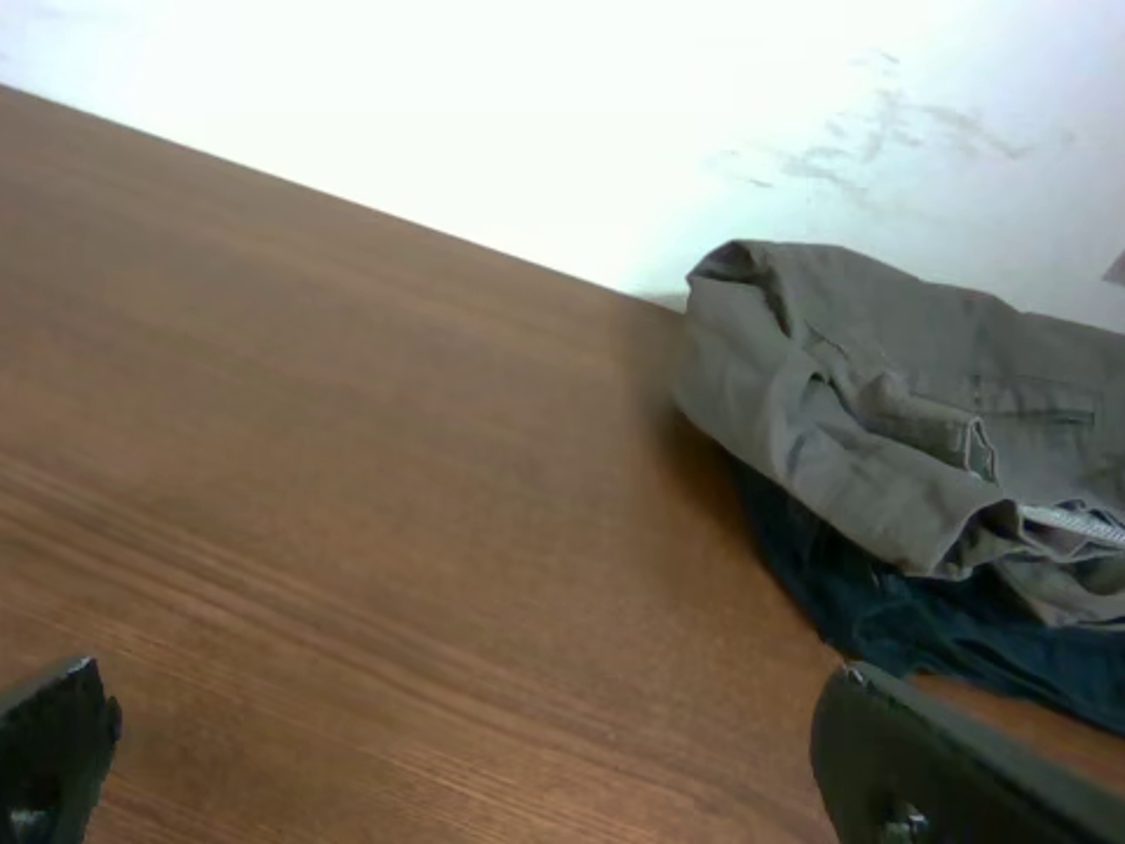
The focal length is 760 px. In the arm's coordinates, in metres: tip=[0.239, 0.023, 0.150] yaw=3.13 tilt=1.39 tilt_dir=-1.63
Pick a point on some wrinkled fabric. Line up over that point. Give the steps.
Wrinkled fabric: at (933, 409)
Going straight down, the gripper lands: below the image
Error right in the image ~ 0.241 m
Error up in the image ~ 0.238 m
Image right, in the arm's axes = (cos(yaw), sin(yaw)) = (cos(3.13), sin(3.13)) = (-1.000, 0.012)
Image up, in the arm's axes = (-sin(yaw), cos(yaw)) = (-0.012, -1.000)
Move = error right * image right + error up * image up = 0.241 * (-1.000, 0.012) + 0.238 * (-0.012, -1.000) = (-0.244, -0.235) m
Goal = tip + move = (0.239, 0.023) + (-0.244, -0.235) = (-0.005, -0.212) m
Length of the move = sqrt((-0.244)**2 + (-0.235)**2) = 0.339 m
Lined up before the move (within 0.02 m)? 0.339 >= 0.02, so no
